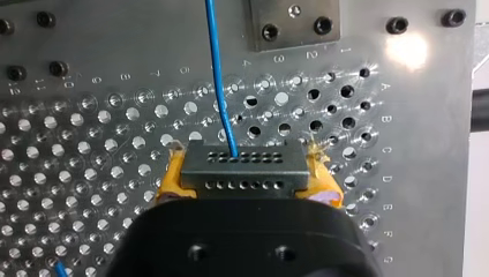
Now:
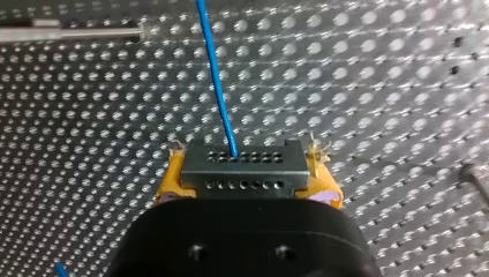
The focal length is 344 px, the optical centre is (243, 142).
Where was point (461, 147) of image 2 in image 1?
hidden
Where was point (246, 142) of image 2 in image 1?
[39, 253]
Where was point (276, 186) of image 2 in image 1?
moved
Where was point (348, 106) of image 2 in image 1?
[137, 205]
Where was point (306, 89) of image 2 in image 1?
[89, 191]
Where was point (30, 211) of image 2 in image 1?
out of view
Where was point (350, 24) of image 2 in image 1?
[116, 121]
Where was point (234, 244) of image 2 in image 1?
on the gripper
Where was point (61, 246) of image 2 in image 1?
out of view
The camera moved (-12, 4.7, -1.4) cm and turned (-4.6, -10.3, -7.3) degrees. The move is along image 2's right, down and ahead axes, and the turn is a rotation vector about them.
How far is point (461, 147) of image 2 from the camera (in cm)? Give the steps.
Same point in image 1: hidden, so can't triangulate
Depth ≈ 26.4 cm
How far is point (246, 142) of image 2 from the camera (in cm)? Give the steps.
Same point in image 1: (39, 253)
Lens distortion: small
Corrected for the turn = (39, 253) rotated by (4.6, 10.3, 7.3) degrees = (109, 195)
Disparity in x = 109 - 246 = -137 px
Pixels from centre = 109 - 243 = -134 px
Depth = (focal length · move right - pixels from centre · move ahead) / disparity = (344 · (-12) - (-134) · (-1.4)) / (-137) = (-4128 - 187.6) / (-137) = -4315.6 / (-137) = 31.5 cm
